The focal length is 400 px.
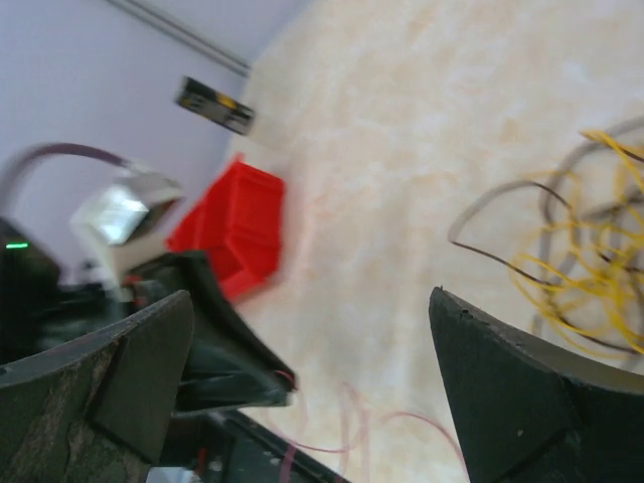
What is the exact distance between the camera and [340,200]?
44.5 cm

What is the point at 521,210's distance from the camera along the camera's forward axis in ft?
0.85

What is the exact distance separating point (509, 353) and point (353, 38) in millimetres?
538

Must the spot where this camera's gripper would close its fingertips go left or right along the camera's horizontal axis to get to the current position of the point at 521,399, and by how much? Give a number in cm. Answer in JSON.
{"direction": "right", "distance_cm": 4.7}

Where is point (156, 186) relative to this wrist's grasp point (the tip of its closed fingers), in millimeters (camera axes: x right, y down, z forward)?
(-100, -57, 98)

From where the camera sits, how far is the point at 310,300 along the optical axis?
43.5 cm

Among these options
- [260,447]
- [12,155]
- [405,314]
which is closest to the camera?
[405,314]

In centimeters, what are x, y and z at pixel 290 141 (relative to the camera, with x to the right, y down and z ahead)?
(-4.9, -15.9, 60.8)

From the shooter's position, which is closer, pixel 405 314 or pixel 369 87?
pixel 405 314

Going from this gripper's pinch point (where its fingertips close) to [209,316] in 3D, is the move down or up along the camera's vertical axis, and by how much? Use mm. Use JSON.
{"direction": "down", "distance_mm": 29}

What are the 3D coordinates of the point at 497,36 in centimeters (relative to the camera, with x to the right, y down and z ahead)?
(14.5, -17.1, 32.1)

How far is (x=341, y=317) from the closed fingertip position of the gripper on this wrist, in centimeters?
24.1

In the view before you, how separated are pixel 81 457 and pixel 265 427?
395 mm

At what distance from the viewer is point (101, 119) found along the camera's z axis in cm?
78.6

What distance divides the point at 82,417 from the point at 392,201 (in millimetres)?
323

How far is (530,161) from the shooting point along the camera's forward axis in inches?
10.42

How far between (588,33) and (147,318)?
0.31m

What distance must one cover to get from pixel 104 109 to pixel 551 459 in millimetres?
921

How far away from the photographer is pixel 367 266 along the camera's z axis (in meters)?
0.37

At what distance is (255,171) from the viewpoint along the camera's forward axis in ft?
1.77

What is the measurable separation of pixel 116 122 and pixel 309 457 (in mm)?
750

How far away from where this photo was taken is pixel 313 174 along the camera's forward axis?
515mm

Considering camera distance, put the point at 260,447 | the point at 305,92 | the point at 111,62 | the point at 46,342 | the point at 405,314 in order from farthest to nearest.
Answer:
1. the point at 111,62
2. the point at 305,92
3. the point at 260,447
4. the point at 405,314
5. the point at 46,342

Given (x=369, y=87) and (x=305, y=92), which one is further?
(x=305, y=92)

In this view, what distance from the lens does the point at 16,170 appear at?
699 millimetres

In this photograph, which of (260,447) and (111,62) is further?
(111,62)

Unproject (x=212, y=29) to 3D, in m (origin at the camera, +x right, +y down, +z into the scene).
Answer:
(-0.244, -0.480, 0.872)
